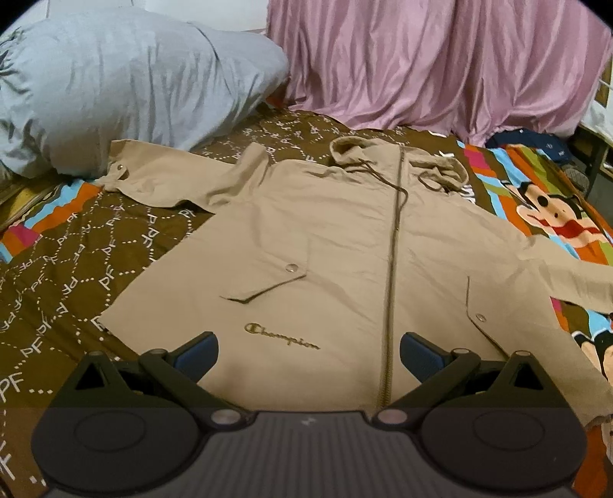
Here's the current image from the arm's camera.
Input: How distant is the spot at (379, 119) from the spot at (466, 217)?
1) 22.8 inches 2) 10.7 inches 3) 48.5 inches 4) 103.1 inches
Output: 1
Input: How distant is the spot at (482, 228) from the spot at (404, 463)?
1) 20.8 inches 2) 13.6 inches
Output: 1
Input: How distant is the spot at (138, 115) from the spot at (348, 383)?
1) 17.4 inches 2) 26.7 inches
Output: 2
Input: Less than 40 inches between the lens and the spot at (466, 217)?
1) Yes 2) No
Output: 1
